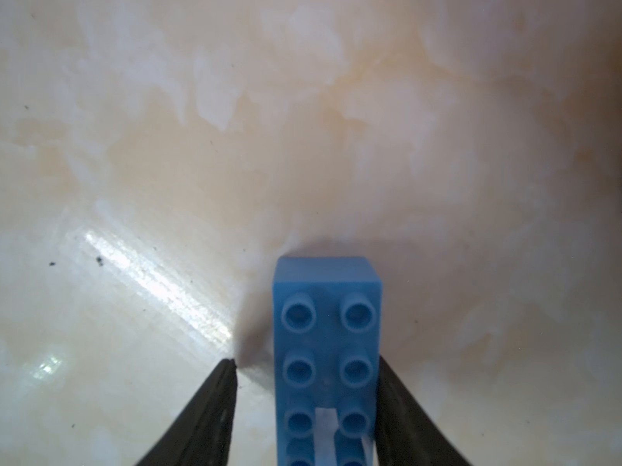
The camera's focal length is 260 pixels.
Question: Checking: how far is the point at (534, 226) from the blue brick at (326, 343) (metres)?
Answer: Approximately 0.081 m

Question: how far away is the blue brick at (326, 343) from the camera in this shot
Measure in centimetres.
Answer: Approximately 7.4 cm

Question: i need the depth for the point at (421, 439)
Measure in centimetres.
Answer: Approximately 6.4 cm

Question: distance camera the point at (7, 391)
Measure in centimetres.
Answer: Approximately 9.9 cm

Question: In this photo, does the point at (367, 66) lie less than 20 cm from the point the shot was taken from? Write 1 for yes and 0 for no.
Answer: 1

